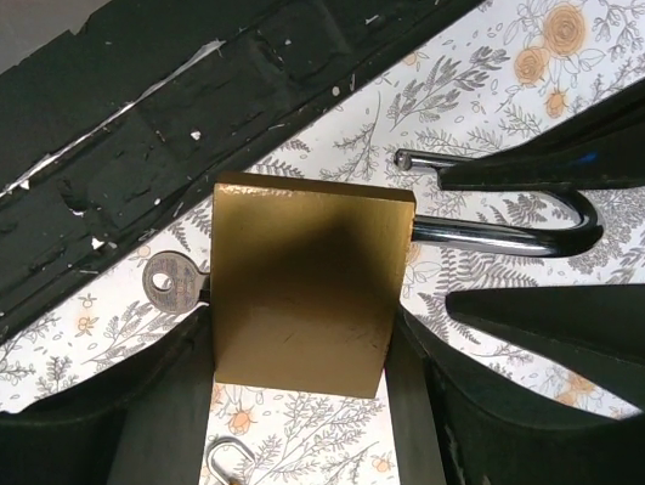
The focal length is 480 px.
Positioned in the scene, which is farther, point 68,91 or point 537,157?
point 68,91

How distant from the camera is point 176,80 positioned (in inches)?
12.30

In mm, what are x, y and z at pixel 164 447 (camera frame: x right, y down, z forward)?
(-30, 39, 89)

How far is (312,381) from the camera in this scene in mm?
138

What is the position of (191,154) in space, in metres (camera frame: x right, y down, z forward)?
(-0.090, -0.060, 0.324)

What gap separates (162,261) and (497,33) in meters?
0.302

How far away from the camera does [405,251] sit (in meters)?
0.123

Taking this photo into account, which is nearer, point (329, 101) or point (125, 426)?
point (125, 426)

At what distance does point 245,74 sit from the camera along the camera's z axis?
324mm

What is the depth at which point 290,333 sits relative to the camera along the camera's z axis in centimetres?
13.1

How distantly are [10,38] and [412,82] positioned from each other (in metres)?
0.266

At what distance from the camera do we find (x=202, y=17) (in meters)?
0.310

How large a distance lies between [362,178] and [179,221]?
137mm

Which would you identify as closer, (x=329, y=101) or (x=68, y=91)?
(x=68, y=91)

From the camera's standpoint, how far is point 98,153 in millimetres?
307

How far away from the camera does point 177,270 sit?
0.328 meters

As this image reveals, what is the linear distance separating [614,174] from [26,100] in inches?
12.39
